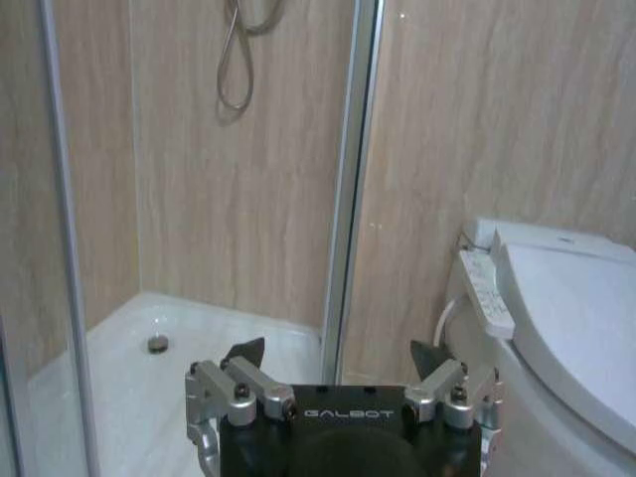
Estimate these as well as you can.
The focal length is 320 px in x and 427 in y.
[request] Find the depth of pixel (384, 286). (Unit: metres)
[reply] 1.282 m
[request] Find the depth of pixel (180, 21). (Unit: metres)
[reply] 1.145 m
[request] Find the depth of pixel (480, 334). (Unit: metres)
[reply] 0.913 m
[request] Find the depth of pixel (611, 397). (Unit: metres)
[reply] 0.604 m
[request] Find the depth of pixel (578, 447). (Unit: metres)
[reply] 0.640 m
